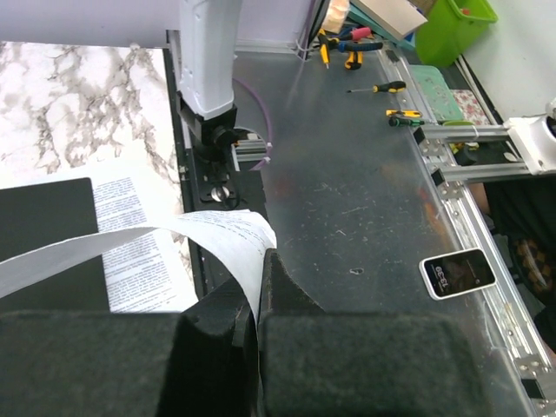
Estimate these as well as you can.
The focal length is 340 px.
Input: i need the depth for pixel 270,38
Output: roughly 78.0 centimetres
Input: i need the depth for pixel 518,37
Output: roughly 202.7 centimetres
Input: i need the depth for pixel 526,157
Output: roughly 80.4 centimetres
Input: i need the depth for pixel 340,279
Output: roughly 58.1 centimetres
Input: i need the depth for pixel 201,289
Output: roughly 51.6 centimetres
